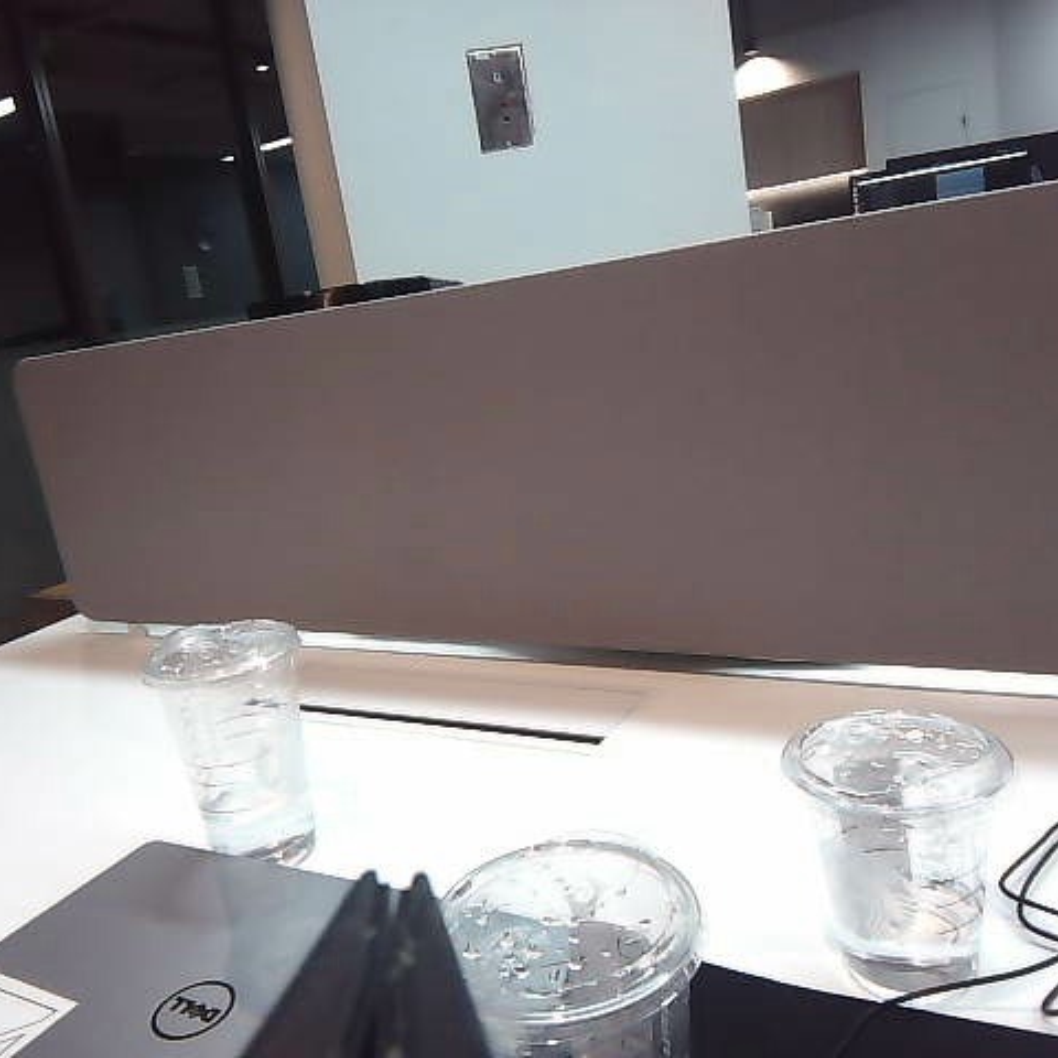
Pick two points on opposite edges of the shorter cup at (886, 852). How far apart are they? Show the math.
True span ≈ 11.2 cm
Edges: (874, 965), (902, 710)
Apparent span = √((902 - 874)² + (965 - 710)²) = 257 px
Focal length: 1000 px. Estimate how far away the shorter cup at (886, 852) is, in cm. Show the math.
Depth = focal length × true span / apparent span = 1000 × 11.2 / 257 = 43.6 cm
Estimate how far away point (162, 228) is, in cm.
396.8
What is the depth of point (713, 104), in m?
2.419
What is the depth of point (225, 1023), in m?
0.473
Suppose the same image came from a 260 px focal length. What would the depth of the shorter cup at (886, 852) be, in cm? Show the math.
Depth = focal length × true span / apparent span = 260 × 11.2 / 257 = 11.3 cm
